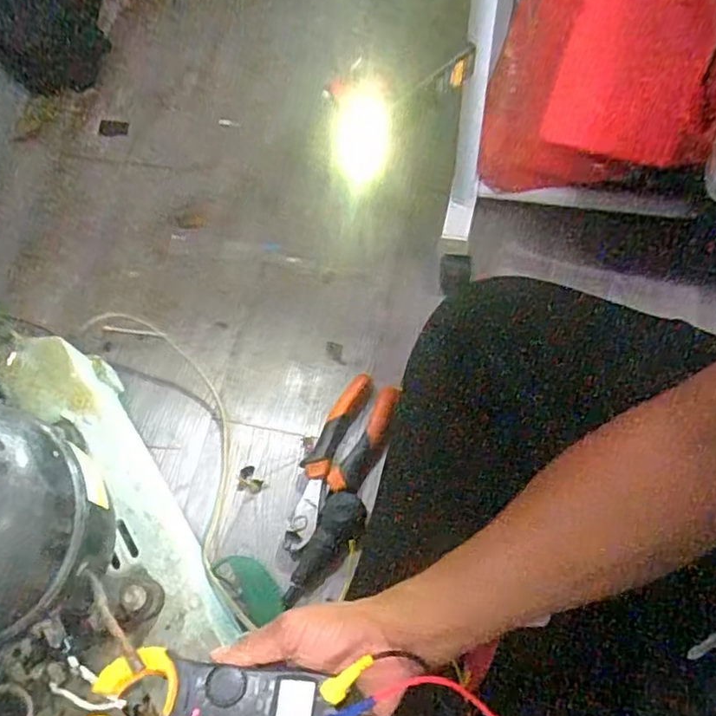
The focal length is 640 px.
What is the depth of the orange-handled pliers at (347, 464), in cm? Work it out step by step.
Edges: (387, 385), (290, 556)
Actual size parallel to the image plane ≈ 18.1 cm
Apparent size = √((387 - 290)² + (556 - 385)²) = 197 px
Distance = focal length · actual size / apparent size = 640 · 18.1 / 197 = 58.8 cm
